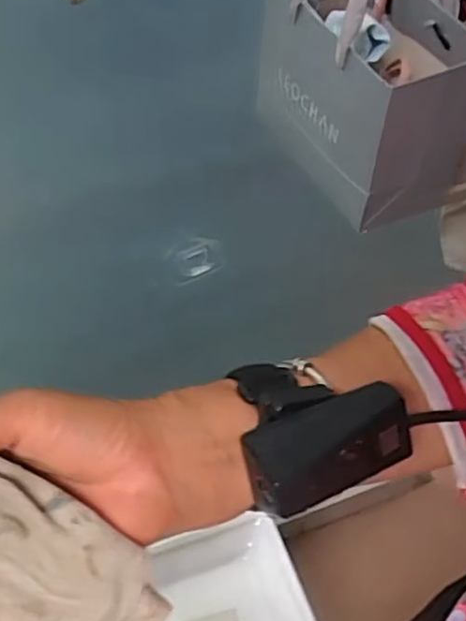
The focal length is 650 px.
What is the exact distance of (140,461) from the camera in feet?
0.900

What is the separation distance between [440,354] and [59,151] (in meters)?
0.365

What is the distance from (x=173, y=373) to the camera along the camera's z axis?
75.8 cm

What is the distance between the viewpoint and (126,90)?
49.1cm

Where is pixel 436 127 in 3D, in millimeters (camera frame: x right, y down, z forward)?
(121, -110, 389)

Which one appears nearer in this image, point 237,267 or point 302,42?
point 302,42

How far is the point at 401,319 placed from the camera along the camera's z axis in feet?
1.086

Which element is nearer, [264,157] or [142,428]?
[142,428]

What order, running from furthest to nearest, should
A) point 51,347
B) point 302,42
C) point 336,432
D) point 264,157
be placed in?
1. point 51,347
2. point 264,157
3. point 302,42
4. point 336,432

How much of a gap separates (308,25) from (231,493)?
0.288m

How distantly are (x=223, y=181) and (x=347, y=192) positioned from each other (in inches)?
7.65

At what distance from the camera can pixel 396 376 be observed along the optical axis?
1.018 feet

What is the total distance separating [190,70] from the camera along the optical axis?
0.487 meters

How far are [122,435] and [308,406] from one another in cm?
8.0

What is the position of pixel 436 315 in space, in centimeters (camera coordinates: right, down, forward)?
(10.1, 0.2, 33.0)

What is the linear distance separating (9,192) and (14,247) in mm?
62

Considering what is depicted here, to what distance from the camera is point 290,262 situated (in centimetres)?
71.1

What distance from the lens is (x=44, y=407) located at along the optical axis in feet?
0.880

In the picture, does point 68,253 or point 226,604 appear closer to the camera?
point 226,604

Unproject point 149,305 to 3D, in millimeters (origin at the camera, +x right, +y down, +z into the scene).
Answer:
(-89, -6, 677)

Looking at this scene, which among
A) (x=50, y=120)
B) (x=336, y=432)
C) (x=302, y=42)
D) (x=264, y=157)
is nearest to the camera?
(x=336, y=432)

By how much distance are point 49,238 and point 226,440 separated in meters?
0.378

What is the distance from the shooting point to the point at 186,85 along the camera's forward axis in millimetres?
499
